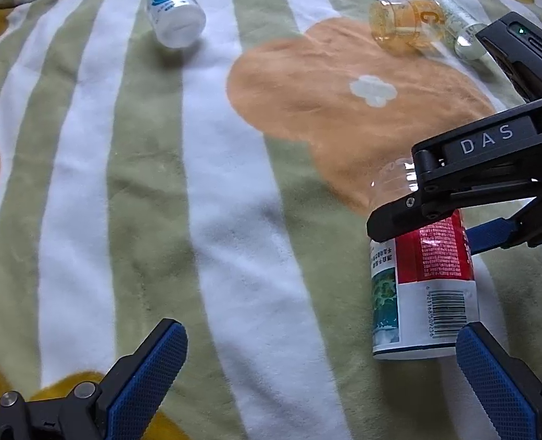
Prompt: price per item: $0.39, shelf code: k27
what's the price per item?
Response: the price per item is $0.39.

Prompt: whats closer to the camera the striped blanket near <78, 184> or pixel <136, 36>
Tell me briefly.
Response: I'd say the striped blanket near <78, 184>.

Prompt: Say the depth of pixel <179, 188>. Tell me briefly.
Response: It's 24.1 centimetres away.

Prompt: What's the depth of pixel <181, 131> in this frame? Tell me briefly.
Response: The camera is 27.0 centimetres from pixel <181, 131>.

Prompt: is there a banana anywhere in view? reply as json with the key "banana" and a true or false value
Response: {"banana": false}

Prompt: I need to know: is pixel <113, 158> nearer the camera than pixel <232, 381> is?
Response: nope

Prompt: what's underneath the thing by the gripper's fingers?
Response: a striped fabric

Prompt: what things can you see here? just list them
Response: small containers, striped cloth, black and blue gripper

